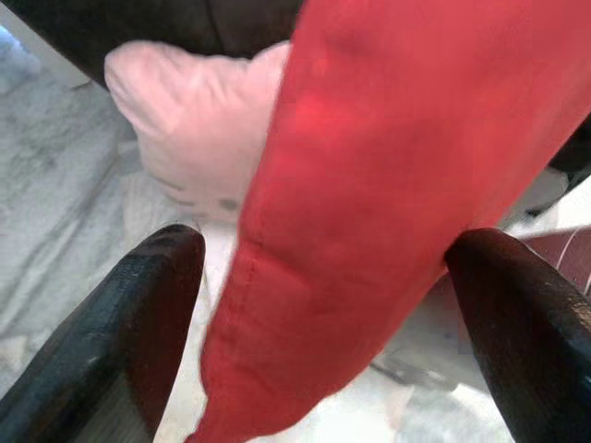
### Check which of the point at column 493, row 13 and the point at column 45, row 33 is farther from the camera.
The point at column 45, row 33, I'd say.

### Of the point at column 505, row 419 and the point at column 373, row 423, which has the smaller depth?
Should be the point at column 505, row 419.

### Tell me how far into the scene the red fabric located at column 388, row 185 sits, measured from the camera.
That's 3.1 inches.

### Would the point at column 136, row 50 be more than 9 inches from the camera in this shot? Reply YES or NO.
YES

